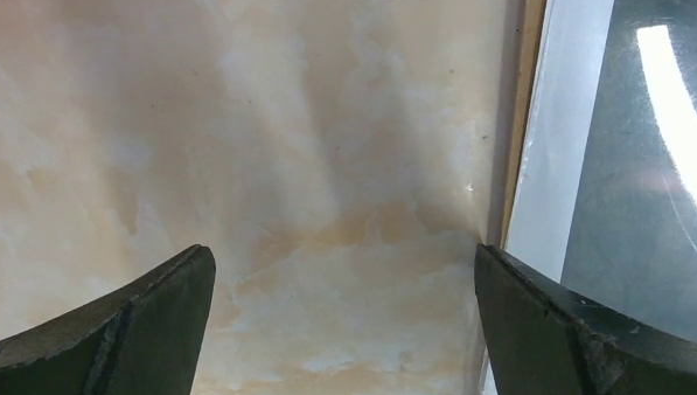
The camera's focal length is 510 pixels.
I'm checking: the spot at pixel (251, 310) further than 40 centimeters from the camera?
no

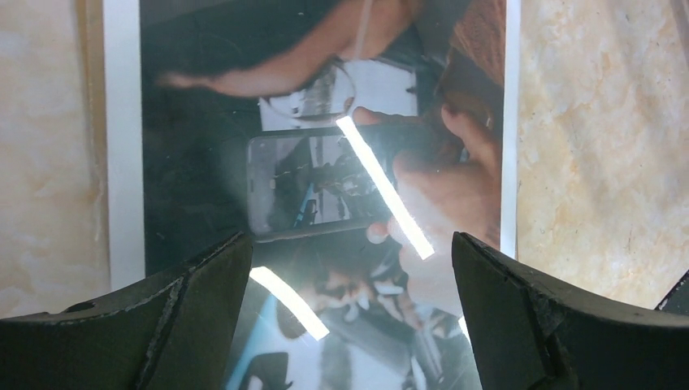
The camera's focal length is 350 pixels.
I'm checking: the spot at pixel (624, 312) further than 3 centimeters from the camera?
yes

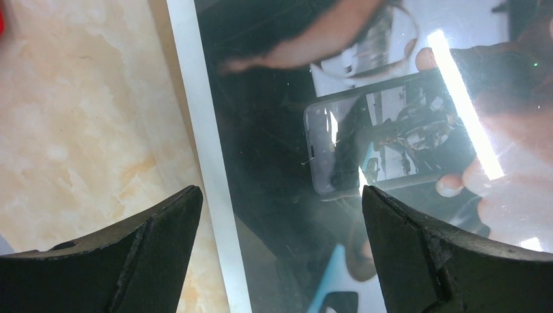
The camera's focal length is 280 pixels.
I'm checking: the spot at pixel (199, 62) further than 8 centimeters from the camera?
yes

